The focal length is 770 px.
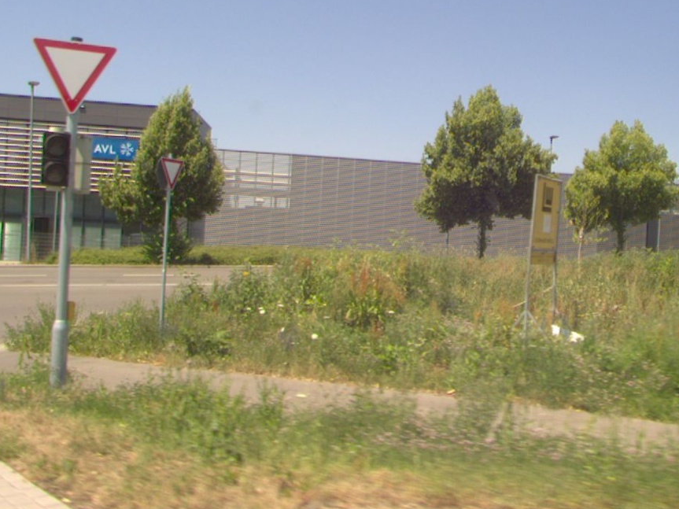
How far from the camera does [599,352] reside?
10723 millimetres

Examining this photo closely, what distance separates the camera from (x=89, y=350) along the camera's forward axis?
13179mm

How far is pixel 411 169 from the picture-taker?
60877 mm

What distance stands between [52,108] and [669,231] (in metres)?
50.2

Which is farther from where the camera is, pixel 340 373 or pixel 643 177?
pixel 643 177

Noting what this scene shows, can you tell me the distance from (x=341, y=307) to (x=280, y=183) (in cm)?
4714

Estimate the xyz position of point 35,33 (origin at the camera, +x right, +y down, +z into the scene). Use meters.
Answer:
(-3.09, -2.19, 8.30)

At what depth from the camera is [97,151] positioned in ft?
195

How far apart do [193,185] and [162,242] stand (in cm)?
313

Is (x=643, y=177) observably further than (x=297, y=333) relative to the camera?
Yes

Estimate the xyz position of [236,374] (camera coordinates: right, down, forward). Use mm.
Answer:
(-1467, 1681, 11605)

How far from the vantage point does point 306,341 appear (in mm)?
12601

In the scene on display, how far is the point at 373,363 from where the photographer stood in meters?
11.2

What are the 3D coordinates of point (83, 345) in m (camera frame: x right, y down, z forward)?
(-4.10, 1.42, 13.19)

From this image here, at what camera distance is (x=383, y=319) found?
13.6 meters

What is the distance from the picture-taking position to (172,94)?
3976 centimetres

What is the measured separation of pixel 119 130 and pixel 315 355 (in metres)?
52.2

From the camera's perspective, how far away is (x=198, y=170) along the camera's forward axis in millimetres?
39095

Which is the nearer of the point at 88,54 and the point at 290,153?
the point at 88,54

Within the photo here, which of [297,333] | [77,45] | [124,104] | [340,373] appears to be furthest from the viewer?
[124,104]

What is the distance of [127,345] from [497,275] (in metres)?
12.7

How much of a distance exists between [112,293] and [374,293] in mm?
15394

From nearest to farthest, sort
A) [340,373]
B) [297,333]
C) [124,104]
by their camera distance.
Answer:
1. [340,373]
2. [297,333]
3. [124,104]
